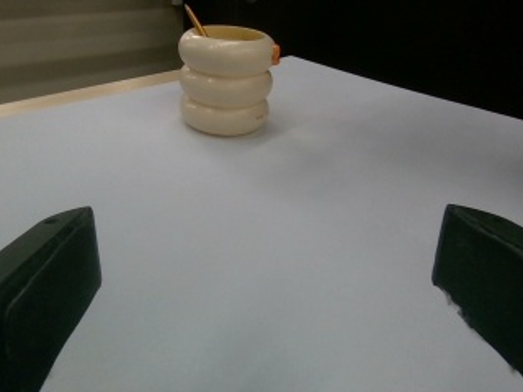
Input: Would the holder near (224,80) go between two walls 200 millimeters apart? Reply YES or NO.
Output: YES.
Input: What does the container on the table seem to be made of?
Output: Glazed ceramic, or possibly plastic
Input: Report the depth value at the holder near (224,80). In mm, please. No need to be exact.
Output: 354 millimeters.
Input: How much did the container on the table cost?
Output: The photo can't show its price.
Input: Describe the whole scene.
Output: A cream-colored container with rounded, stacked rings stands near the far edge of a pale tabletop, with a thin stick poking out of it. The rest of the tabletop is mostly bare, and the background is dark on the right. Two dark gripper fingers come in from the left and right sides of the view.
